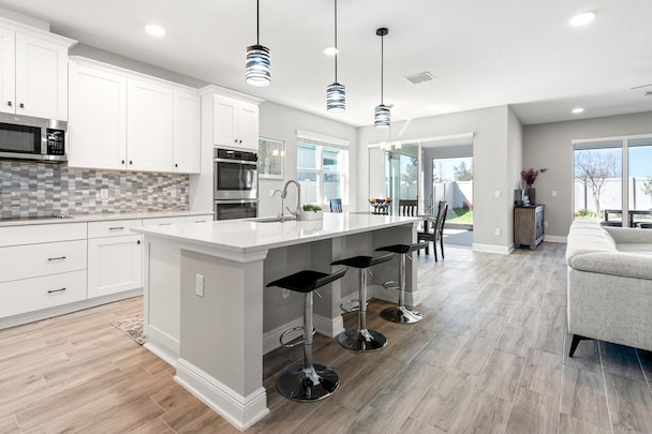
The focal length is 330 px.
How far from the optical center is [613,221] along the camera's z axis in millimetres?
7110

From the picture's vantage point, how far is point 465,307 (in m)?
3.38

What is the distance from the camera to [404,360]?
7.59 ft

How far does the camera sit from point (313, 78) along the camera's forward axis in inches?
187

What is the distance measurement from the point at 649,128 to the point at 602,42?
4.67m

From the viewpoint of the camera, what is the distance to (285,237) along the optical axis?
6.17 ft

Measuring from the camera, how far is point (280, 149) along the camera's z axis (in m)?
6.11

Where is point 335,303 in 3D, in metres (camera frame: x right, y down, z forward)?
(0.07, 0.71, 2.72)

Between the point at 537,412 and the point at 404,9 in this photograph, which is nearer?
the point at 537,412

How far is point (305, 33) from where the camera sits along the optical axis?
3421 millimetres

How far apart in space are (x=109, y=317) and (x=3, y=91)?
2192 mm

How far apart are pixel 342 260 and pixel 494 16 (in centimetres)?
270

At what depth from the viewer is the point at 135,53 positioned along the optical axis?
3.90 metres

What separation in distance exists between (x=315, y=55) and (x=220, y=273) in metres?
3.15

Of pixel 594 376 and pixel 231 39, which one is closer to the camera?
pixel 594 376

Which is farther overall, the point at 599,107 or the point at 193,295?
the point at 599,107

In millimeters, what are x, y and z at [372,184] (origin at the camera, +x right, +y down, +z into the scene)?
(1127, -781, 8116)

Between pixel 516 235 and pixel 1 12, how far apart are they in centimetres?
803

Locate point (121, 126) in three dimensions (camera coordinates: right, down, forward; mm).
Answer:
(-2301, -1014, 3740)

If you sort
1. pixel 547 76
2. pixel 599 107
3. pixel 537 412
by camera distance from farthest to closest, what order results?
1. pixel 599 107
2. pixel 547 76
3. pixel 537 412

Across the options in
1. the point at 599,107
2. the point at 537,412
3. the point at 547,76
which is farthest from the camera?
the point at 599,107

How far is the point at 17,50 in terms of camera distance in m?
2.94

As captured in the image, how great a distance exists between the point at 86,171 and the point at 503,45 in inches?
193
